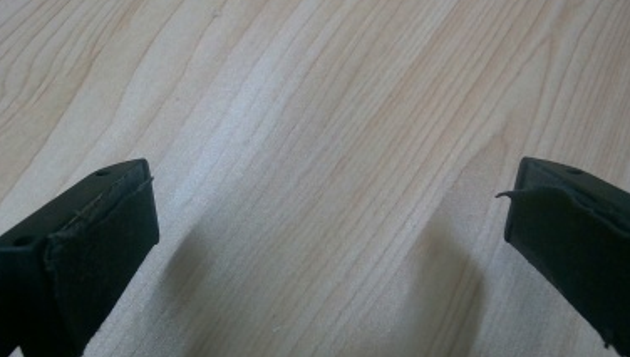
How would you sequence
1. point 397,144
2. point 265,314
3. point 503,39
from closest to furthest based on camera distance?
1. point 265,314
2. point 397,144
3. point 503,39

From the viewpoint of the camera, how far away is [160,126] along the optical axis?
118 mm

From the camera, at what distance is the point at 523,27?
0.143 metres

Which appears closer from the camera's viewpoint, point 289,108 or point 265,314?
point 265,314

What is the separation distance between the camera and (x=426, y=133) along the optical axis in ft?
0.400

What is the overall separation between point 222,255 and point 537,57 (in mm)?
133

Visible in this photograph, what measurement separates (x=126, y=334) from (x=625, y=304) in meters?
0.108

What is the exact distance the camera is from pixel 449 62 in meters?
0.134

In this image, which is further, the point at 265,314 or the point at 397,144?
the point at 397,144

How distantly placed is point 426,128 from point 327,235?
0.164 ft

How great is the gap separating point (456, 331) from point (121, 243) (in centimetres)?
8.6

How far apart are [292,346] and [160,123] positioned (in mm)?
80

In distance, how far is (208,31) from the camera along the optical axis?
0.134 metres

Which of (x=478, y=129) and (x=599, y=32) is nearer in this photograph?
(x=478, y=129)

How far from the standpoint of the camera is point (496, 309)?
10.1 cm

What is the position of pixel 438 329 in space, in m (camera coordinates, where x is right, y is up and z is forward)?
(0.033, -0.040, 0.098)

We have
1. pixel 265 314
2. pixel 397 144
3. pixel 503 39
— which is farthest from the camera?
pixel 503 39

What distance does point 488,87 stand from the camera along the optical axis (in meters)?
0.131

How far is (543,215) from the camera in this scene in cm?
8.0

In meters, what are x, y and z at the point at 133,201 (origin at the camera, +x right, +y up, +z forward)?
(-0.040, -0.005, 0.078)

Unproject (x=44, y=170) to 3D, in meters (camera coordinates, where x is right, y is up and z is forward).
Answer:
(-0.084, 0.003, 0.109)

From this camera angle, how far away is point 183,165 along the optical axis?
113 millimetres
